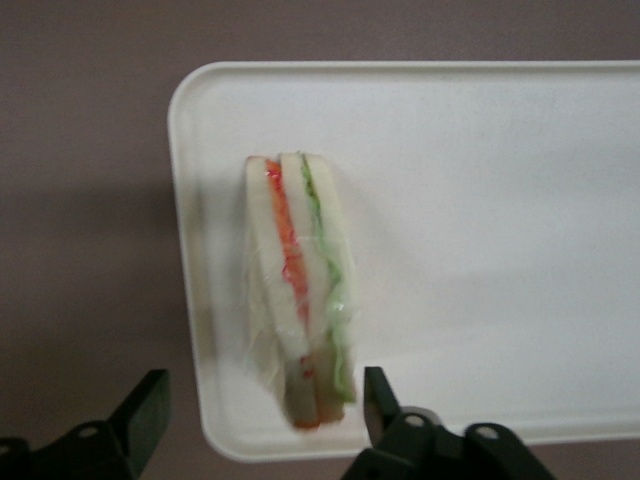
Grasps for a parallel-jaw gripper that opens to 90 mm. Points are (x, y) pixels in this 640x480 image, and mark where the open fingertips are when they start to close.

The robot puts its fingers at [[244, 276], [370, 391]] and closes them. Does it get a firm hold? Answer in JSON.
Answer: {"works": false, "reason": "slips"}

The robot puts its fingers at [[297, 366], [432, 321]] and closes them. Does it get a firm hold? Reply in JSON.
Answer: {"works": false, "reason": "finger_hits_object"}

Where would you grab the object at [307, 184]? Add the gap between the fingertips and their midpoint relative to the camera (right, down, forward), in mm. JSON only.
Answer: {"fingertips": [[221, 350], [398, 323]], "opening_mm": 86, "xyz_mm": [-6, 44, 187]}

